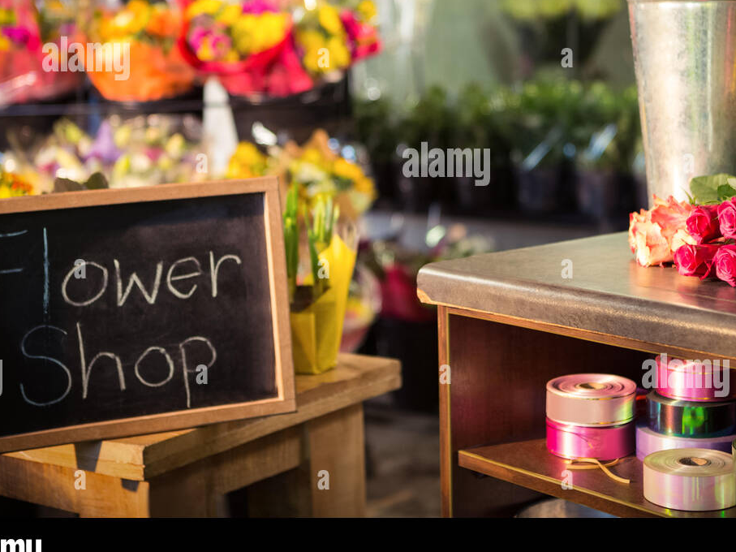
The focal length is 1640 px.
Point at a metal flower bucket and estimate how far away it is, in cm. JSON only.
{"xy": [703, 25], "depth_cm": 190.3}
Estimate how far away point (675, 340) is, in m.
1.687
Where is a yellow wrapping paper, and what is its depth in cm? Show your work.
Pixel: (324, 313)
Opposite edges: (306, 374), (344, 242)
Size in pixels = √((344 − 306)² + (374 − 242)²) = 137 px
Real size ≈ 18.3 cm
Depth = focal length × real size ÷ size in pixels = 1640 × 18.3 ÷ 137 = 219.1 cm
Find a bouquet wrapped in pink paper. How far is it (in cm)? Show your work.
Pixel: (243, 45)
Opposite edges: (183, 14), (312, 84)
Size in pixels = √((312 − 183)² + (84 − 14)²) = 147 px
Real size ≈ 29.8 cm
Depth = focal length × real size ÷ size in pixels = 1640 × 29.8 ÷ 147 = 332.5 cm
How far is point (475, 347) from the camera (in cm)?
191.7
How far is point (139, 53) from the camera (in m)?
3.351
